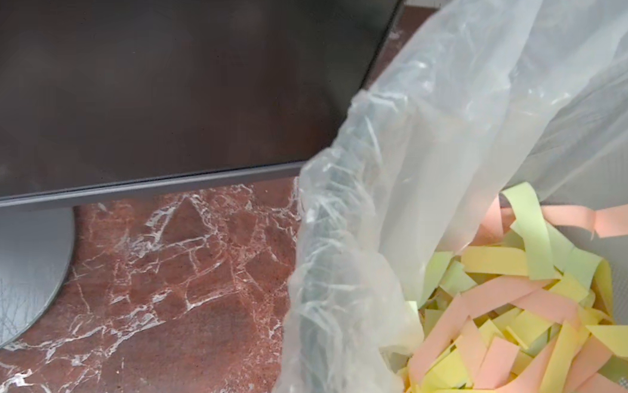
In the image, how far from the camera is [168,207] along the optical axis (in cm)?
38.1

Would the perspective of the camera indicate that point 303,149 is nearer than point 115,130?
No

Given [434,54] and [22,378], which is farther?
[22,378]

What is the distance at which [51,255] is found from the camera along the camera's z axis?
1.132 feet

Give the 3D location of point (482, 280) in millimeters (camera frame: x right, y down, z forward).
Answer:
(129, 62, 305)

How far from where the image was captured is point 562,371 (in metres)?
0.267

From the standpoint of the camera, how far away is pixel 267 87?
133mm

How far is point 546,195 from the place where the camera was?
299mm

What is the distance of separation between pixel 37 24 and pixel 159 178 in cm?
10.8

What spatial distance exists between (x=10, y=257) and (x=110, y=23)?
1.104 feet

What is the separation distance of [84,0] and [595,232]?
33.0 centimetres

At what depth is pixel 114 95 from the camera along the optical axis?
124 millimetres

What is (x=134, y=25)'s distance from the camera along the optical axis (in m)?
0.101

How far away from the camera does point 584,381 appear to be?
0.264m

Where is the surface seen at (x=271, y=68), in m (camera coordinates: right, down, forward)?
(-0.013, -0.034, 0.124)

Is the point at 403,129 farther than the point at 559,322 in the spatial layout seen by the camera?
No

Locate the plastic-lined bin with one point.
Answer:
(310,294)

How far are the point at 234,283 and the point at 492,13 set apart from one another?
0.291 m
